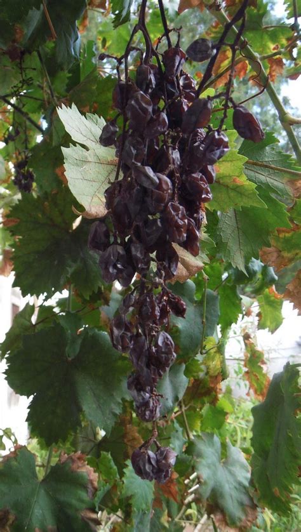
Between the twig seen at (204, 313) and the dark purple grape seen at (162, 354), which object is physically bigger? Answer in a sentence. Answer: In reality, between the dark purple grape seen at (162, 354) and the twig seen at (204, 313), the bigger object is the twig.
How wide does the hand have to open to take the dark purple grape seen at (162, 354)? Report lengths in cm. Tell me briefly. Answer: The dark purple grape seen at (162, 354) measures 1.1 cm across.
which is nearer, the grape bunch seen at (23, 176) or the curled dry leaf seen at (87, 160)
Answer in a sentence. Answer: Of the grape bunch seen at (23, 176) and the curled dry leaf seen at (87, 160), nearest the camera position is the curled dry leaf.
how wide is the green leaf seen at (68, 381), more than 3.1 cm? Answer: Yes
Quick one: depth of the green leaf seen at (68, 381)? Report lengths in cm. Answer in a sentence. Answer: The camera sees the green leaf seen at (68, 381) at a depth of 42.5 cm.
